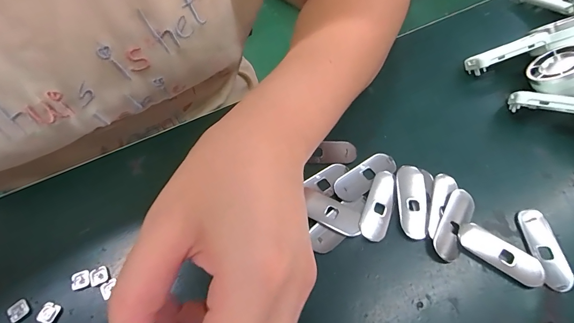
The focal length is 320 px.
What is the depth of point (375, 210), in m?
0.214
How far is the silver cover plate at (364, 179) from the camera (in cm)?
22.9
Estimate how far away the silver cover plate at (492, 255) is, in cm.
19.8
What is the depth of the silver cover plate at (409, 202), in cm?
21.7
